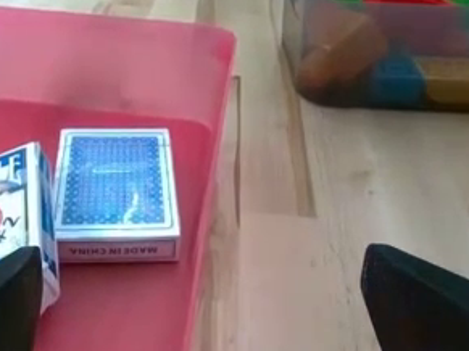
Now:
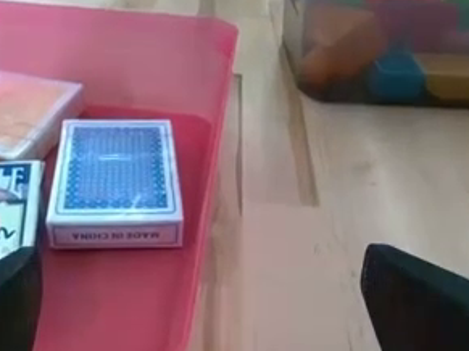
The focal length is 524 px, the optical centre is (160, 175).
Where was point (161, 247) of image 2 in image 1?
[159, 261]
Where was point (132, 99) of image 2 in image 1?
[131, 104]
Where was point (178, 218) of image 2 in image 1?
[175, 232]
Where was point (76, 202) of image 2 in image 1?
[74, 216]
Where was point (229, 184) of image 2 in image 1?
[227, 194]
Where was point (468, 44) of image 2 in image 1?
[468, 49]
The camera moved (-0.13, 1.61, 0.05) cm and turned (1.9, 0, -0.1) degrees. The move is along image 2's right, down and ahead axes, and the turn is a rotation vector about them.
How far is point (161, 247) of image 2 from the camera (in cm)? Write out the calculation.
In image 1: (159, 261)
Lens distortion: small
Without the rotation = (159, 261) rotated by (-1.9, 0, 0.1) degrees = (159, 279)
Disparity in y = 279 - 247 = 32 px
Pixels from centre = 279 - 175 = 104 px
Depth = (focal length × move down - pixels from centre × move ahead) / disparity = (524 × 1.61 - 104 × 0.05) / 32 = (843.64 - 5.2) / 32 = 838.44 / 32 = 26.2 cm
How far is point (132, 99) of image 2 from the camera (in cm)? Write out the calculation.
In image 1: (131, 104)
Lens distortion: small
Without the rotation = (131, 104) rotated by (-1.9, 0, 0.1) degrees = (131, 122)
Disparity in y = 122 - 99 = 23 px
Pixels from centre = 122 - 175 = -53 px
Depth = (focal length × move down - pixels from centre × move ahead) / disparity = (524 × 1.61 - (-53) × 0.05) / 23 = (843.64 - (-2.65)) / 23 = 846.29 / 23 = 36.8 cm
